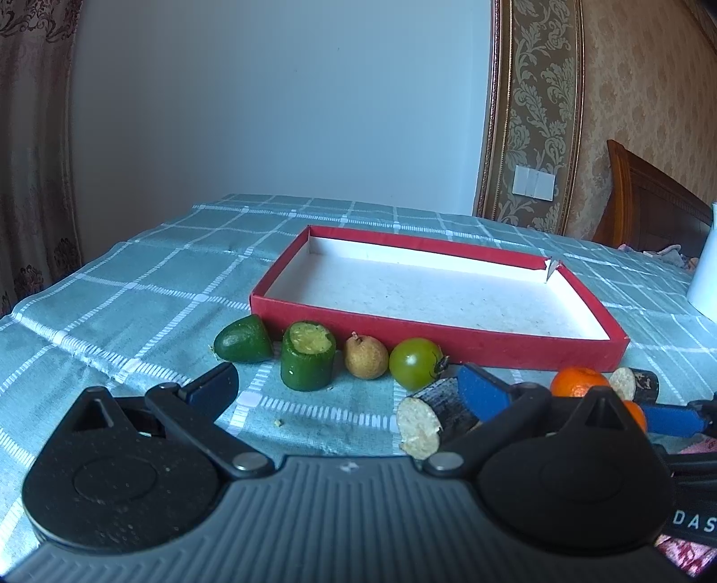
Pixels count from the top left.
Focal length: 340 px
point-to-point distance the small brown fruit located at (364, 358)–the desk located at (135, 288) (m) = 0.24
the small brown fruit distance from viewpoint (m) = 0.20
farther object (the green tomato | the desk) = desk
depth to the green cut cylinder (m) = 0.19
